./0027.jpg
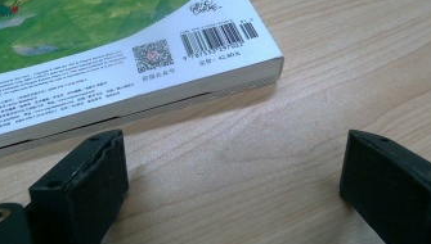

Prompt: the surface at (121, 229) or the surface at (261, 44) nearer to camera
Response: The surface at (121, 229)

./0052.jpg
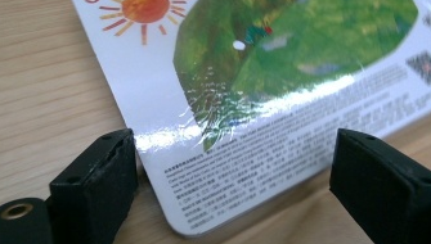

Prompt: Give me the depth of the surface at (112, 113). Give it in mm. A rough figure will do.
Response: 116 mm

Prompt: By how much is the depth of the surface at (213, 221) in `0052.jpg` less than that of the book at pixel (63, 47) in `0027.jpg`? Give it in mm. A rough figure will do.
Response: 21 mm

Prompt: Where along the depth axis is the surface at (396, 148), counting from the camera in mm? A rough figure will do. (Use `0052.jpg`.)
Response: 118 mm

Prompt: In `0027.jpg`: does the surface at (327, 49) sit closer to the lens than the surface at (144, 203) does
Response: No

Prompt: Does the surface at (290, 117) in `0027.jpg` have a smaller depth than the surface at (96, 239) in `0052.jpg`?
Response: No

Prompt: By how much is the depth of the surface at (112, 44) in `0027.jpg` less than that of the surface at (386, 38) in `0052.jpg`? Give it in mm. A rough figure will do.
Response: 22 mm

